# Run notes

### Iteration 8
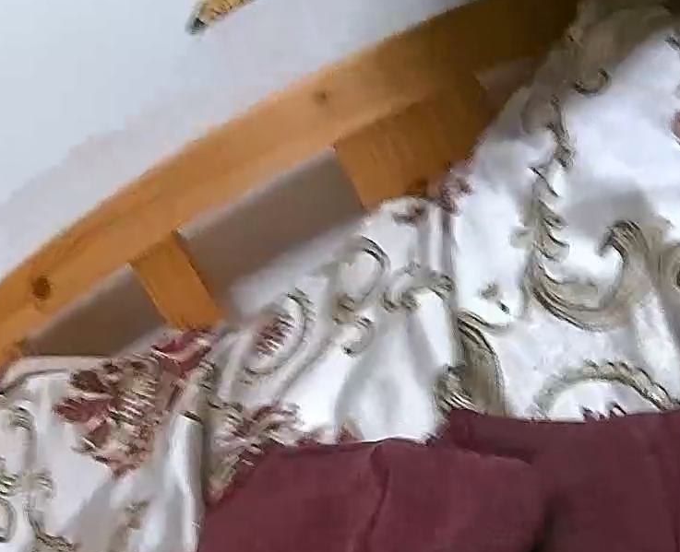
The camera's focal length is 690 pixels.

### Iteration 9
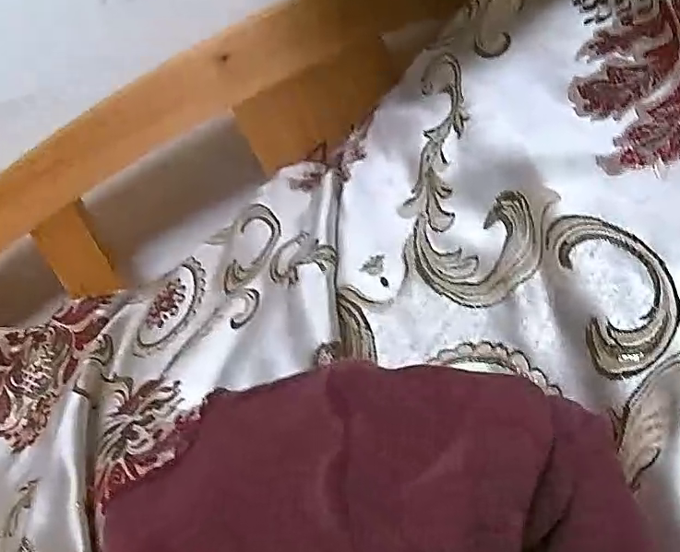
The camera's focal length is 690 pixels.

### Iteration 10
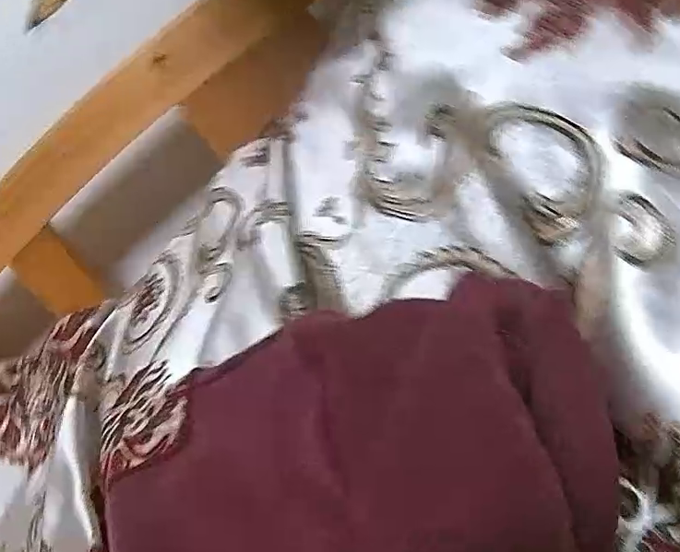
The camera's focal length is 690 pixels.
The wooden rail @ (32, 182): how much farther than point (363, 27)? 12 centimetres.
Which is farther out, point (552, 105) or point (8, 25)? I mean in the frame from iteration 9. Point (8, 25).
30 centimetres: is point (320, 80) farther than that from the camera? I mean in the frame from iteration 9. Yes.
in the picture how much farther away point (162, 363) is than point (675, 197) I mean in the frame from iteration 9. 18 centimetres.
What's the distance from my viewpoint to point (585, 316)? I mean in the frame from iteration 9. 24 centimetres.
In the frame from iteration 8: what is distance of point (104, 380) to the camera 56 centimetres.
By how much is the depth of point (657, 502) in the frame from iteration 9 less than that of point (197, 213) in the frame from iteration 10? 33 centimetres.
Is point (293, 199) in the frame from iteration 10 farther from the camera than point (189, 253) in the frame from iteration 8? No.
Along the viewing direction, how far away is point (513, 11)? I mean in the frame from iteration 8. 48 centimetres.
